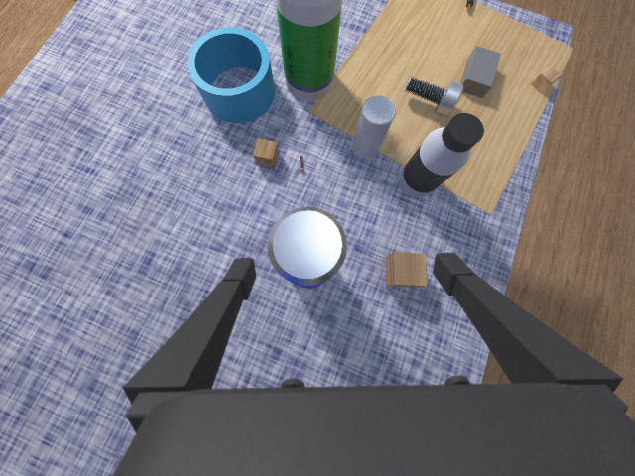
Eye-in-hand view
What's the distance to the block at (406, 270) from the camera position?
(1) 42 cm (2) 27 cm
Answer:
2
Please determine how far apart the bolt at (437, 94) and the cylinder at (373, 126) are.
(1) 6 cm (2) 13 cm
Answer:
2
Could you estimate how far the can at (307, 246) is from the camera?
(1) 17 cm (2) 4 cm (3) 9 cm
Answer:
1
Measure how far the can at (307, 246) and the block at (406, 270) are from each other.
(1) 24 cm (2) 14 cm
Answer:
2
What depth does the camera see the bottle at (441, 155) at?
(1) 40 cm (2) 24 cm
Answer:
2
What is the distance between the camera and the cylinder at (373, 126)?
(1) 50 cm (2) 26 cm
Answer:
2
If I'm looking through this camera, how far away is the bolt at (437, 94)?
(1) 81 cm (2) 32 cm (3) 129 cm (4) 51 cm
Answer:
2
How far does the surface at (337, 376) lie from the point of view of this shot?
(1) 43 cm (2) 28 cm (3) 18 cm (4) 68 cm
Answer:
2
